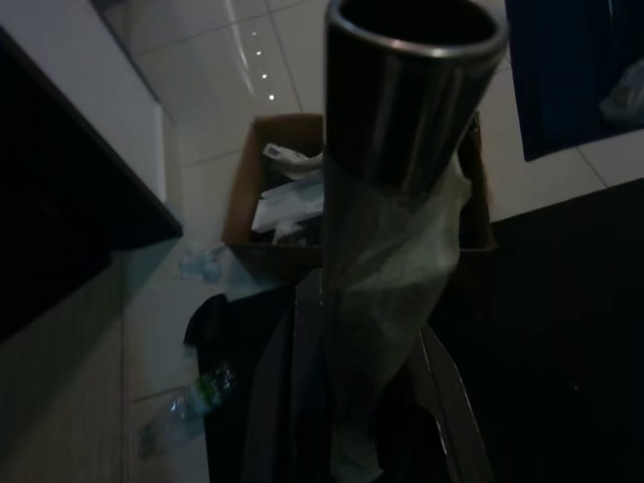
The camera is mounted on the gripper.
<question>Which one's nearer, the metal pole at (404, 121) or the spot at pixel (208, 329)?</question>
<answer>Closer: the metal pole at (404, 121)</answer>
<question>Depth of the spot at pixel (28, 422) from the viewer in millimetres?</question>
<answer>823 mm, roughly.</answer>
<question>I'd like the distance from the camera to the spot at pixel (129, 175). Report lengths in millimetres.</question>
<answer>Its depth is about 772 mm.</answer>
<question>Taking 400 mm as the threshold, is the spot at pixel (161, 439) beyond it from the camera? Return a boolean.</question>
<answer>True</answer>
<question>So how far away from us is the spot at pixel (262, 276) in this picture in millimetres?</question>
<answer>Somewhere near 826 mm.</answer>
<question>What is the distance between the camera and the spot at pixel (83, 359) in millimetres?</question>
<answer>The camera is 849 mm from the spot at pixel (83, 359).</answer>
